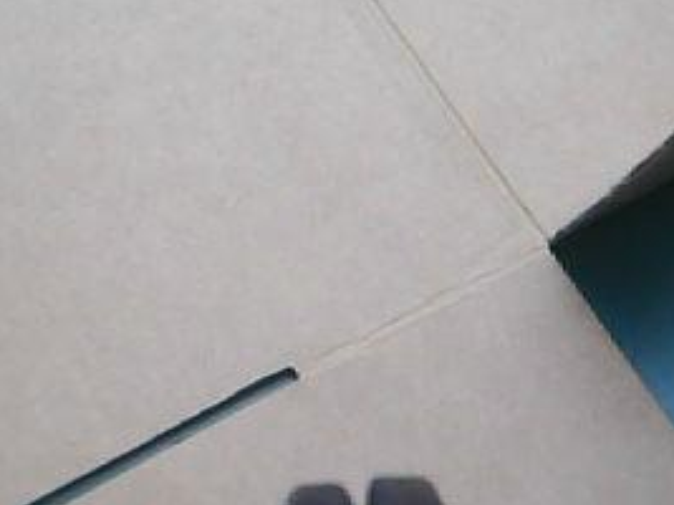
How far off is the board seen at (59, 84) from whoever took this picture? Roughly 0.270 meters.
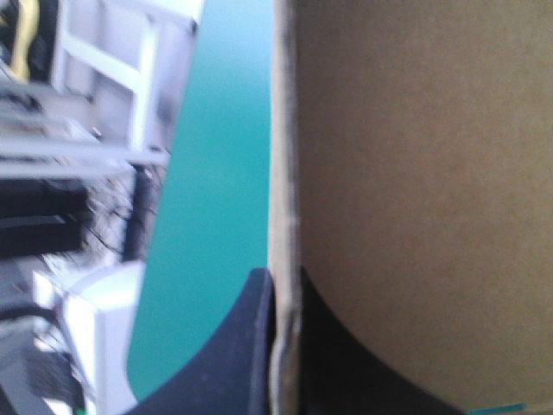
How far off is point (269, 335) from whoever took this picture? Roughly 0.087 meters.
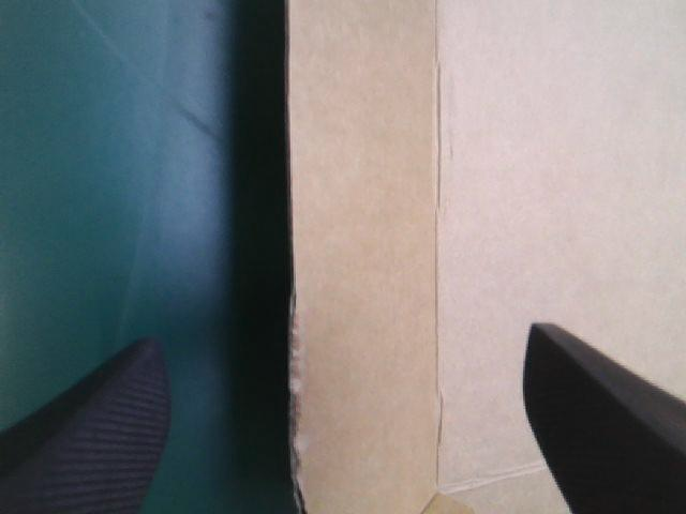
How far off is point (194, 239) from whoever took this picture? Roughly 0.190 meters.
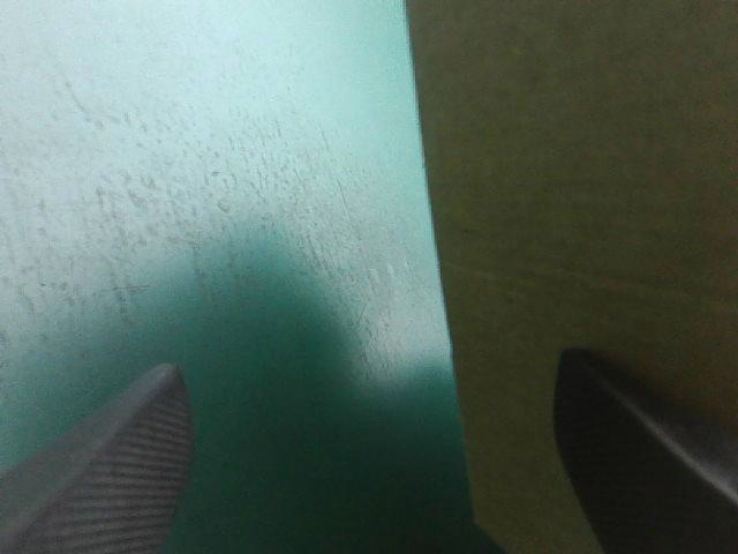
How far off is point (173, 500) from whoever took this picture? Roughly 0.110 meters.
